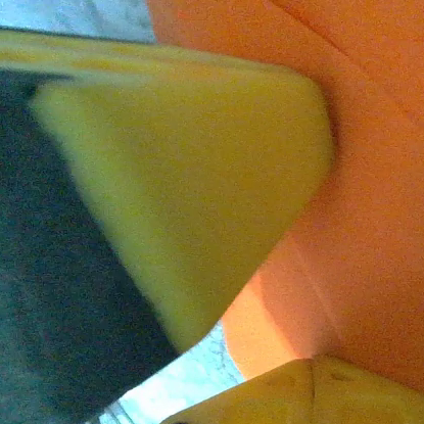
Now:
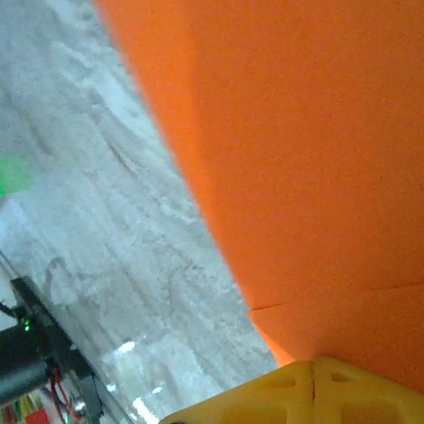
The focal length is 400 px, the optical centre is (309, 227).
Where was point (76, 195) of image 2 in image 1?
hidden
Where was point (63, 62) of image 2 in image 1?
hidden
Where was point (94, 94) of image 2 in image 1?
hidden
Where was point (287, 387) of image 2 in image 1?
on the gripper
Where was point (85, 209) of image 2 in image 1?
hidden
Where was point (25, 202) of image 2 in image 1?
hidden
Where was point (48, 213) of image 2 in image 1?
hidden
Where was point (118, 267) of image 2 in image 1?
hidden
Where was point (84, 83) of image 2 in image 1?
hidden
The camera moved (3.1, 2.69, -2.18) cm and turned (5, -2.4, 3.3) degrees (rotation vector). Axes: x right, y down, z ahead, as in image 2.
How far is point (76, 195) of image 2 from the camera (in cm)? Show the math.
Match in image 1: hidden, so can't triangulate
Depth ≈ 19.1 cm
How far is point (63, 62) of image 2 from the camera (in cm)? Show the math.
Match in image 1: hidden, so can't triangulate
Depth ≈ 14.9 cm
